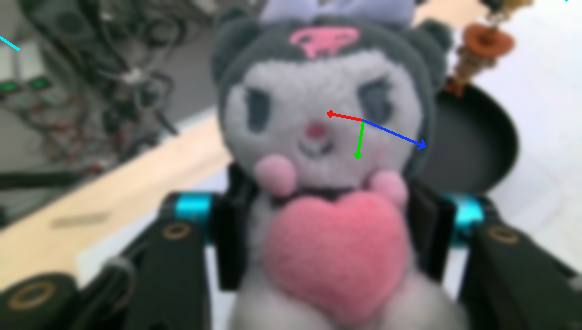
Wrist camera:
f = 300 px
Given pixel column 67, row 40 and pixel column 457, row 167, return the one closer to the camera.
Pixel column 457, row 167 is closer.
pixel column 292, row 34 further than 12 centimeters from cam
No.
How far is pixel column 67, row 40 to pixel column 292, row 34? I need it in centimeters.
Approximately 137.1 centimeters.
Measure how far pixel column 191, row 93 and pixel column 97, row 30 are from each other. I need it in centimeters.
Roughly 40.7 centimeters in a straight line.
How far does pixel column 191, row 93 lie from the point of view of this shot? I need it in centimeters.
Around 121.7 centimeters.
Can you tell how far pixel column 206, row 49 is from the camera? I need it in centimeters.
That's 132.6 centimeters.
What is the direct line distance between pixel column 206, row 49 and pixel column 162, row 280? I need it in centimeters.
Best guess: 142.4 centimeters.
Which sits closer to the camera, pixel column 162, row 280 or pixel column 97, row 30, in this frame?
I'd say pixel column 162, row 280.
